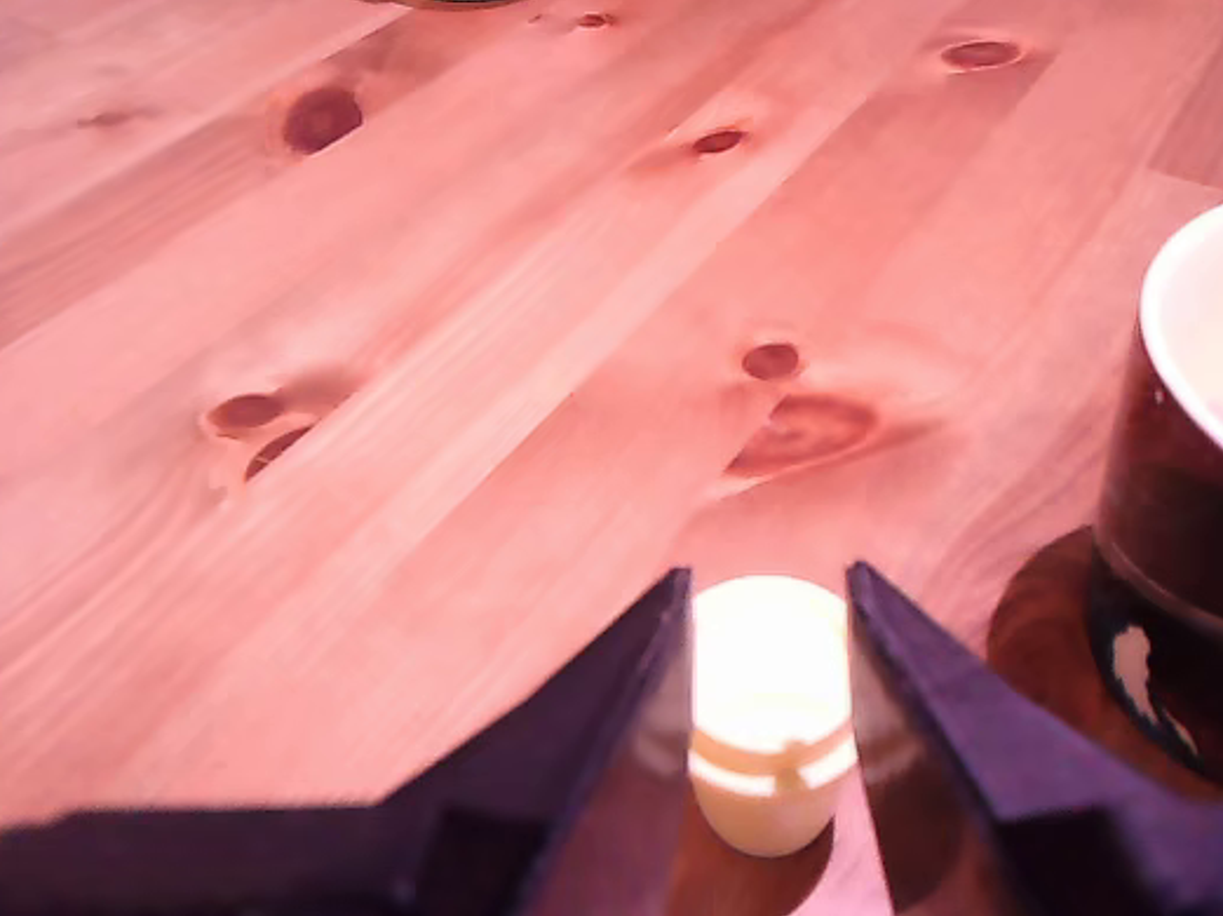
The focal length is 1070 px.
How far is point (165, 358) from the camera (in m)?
0.275
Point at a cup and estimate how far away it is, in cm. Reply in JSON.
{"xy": [771, 743], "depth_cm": 15.0}
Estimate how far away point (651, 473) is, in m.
0.243
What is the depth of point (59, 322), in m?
0.286
